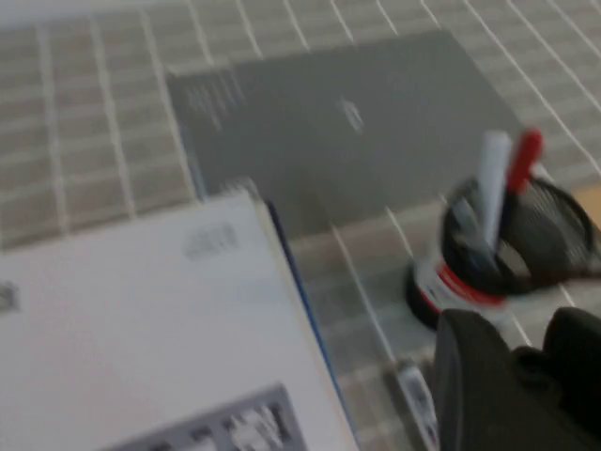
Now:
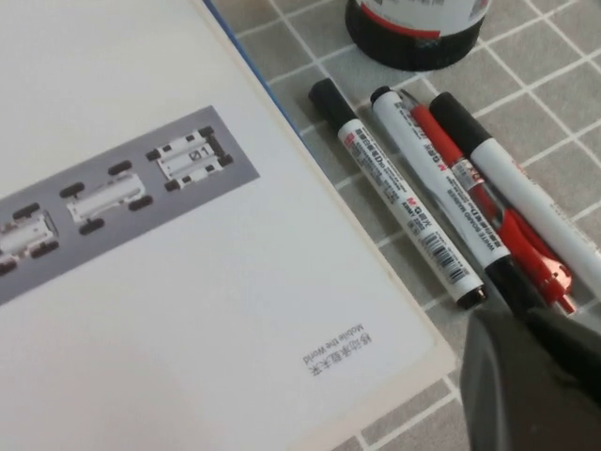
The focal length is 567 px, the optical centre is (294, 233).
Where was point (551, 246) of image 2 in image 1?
out of view
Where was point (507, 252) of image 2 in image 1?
out of view
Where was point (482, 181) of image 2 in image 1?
out of view
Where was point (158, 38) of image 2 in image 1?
[249, 311]
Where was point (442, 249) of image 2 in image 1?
out of view
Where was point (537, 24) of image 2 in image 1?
hidden
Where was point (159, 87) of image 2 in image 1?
[244, 359]
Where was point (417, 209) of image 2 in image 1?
out of view
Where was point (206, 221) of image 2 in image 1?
out of view
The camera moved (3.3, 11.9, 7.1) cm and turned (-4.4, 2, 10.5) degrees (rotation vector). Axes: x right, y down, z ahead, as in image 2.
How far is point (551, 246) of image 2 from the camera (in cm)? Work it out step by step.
In image 1: out of view, so can't triangulate
Depth by eye ≈ 28.2 cm
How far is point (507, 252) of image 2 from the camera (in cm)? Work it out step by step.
In image 1: out of view, so can't triangulate
Depth by eye ≈ 27.6 cm
